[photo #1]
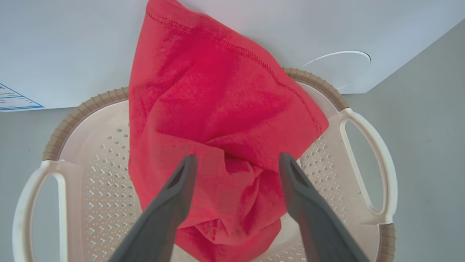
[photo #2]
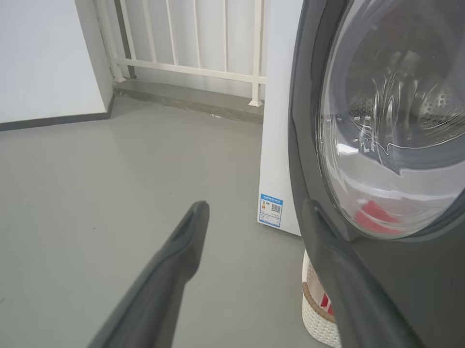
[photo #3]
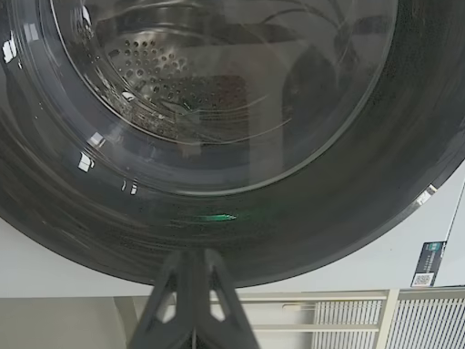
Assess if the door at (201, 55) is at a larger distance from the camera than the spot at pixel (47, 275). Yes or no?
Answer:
no
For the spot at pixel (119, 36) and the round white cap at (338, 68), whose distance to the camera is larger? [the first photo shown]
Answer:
the round white cap at (338, 68)
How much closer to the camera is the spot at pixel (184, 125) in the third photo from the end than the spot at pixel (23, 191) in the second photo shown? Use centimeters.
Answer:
72.4 cm
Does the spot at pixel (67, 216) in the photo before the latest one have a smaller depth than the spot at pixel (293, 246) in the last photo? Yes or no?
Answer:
no
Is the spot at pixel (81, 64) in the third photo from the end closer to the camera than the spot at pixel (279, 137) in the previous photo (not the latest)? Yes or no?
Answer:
yes
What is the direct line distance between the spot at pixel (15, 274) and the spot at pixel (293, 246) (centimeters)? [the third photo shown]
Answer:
30.8 cm
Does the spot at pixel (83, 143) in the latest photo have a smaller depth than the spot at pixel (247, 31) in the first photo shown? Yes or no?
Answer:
no
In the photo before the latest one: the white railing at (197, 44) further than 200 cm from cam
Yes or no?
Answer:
no
